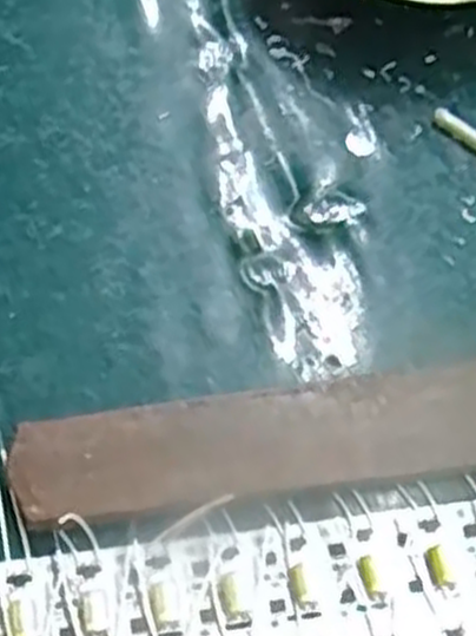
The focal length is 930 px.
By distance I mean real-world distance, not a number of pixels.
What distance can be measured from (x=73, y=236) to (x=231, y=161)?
0.065 m

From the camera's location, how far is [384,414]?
304 mm

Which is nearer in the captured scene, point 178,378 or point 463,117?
point 178,378

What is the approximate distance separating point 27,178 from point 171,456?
0.120 m

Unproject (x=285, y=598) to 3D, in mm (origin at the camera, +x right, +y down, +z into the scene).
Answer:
(15, 89, 293)

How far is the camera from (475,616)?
0.296 m

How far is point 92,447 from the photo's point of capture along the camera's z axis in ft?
0.955

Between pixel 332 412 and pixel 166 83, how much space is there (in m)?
0.144

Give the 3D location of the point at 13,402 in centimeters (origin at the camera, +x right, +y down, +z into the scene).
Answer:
(-7.7, 2.9, 31.1)

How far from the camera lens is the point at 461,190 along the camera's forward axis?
0.353 metres

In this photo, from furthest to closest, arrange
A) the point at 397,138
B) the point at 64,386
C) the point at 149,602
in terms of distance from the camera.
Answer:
1. the point at 397,138
2. the point at 64,386
3. the point at 149,602

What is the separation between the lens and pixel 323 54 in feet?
1.210

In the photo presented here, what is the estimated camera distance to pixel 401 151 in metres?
0.357

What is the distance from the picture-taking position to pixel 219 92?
0.358 meters

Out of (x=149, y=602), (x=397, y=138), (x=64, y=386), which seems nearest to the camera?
(x=149, y=602)

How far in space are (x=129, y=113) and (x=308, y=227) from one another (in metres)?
0.081

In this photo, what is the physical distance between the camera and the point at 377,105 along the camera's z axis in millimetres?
362

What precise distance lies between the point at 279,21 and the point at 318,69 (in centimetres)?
2.5

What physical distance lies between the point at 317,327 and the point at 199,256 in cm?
4.9

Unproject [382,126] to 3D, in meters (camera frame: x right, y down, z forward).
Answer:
(0.053, -0.071, 0.359)

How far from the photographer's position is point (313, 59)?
1.208ft

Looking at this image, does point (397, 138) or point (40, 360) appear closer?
point (40, 360)
